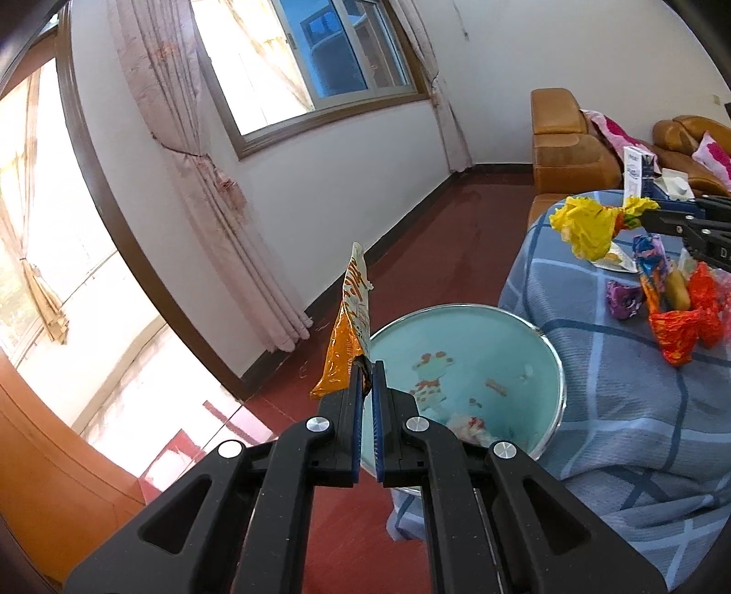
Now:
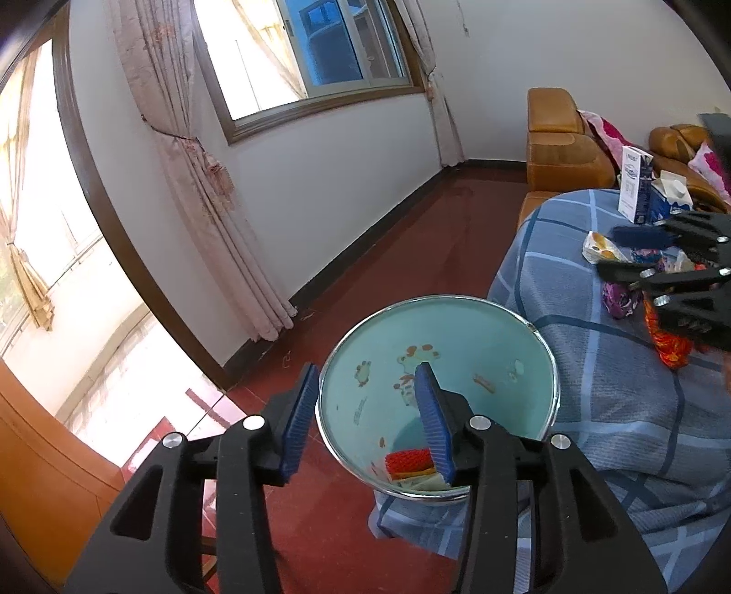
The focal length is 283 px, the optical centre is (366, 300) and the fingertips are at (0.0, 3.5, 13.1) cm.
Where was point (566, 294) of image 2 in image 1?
[572, 298]
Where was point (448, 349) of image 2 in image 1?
[461, 355]
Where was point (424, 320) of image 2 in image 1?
[437, 329]
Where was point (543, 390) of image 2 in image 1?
[551, 392]
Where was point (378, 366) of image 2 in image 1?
[394, 374]
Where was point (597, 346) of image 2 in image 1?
[601, 348]
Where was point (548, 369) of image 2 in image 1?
[554, 371]
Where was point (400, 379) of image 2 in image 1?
[416, 385]
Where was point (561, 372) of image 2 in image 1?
[567, 373]
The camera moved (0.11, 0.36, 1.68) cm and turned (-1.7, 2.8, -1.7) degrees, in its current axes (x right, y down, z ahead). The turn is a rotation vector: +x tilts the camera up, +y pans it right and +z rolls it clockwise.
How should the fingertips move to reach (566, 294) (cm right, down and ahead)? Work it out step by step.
Same point in image 1: (572, 298)
Lens distortion: too large to triangulate
Depth by eye ≈ 24.9 cm
Right of the camera ≈ 21.7 cm
Down from the camera ≈ -0.7 cm
From the fingertips = (right, down, depth) - fingertips = (21.7, -0.7, 24.9) - (0.0, 3.5, 13.1) = (21.7, -4.2, 11.8) cm
Is that point where the fingertips would close? no
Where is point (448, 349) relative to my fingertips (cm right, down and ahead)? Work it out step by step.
Same point in image 1: (461, 355)
Lens distortion: small
Corrected for the turn = (461, 355) rotated by (1.7, -2.8, 1.7) degrees = (444, 348)
Parallax in x = 444 - 448 = -4 px, too small to triangulate
Depth by eye ≈ 35.7 cm
Right of the camera ≈ 10.8 cm
Down from the camera ≈ 6.4 cm
From the fingertips = (right, down, depth) - fingertips = (10.8, 6.4, 35.7) - (0.0, 3.5, 13.1) = (10.8, 2.9, 22.6) cm
Is that point where the fingertips would close? no
